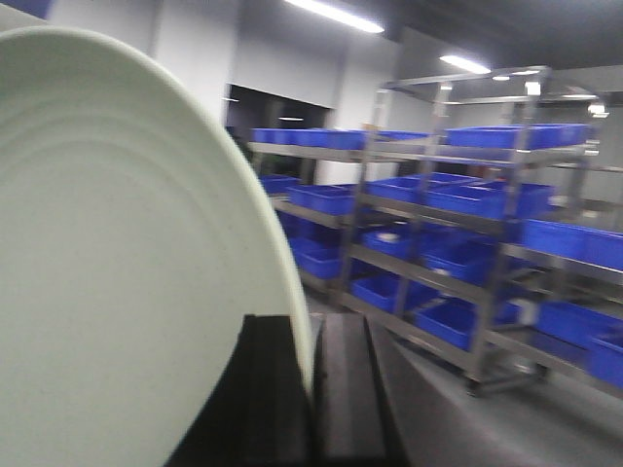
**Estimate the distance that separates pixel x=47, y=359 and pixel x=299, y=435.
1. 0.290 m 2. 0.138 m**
2

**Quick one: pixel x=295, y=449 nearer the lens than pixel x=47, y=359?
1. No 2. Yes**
2

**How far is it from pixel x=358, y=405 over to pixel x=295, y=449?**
0.015 m.

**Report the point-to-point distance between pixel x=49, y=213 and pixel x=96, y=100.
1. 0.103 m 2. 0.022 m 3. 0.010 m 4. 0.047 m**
4

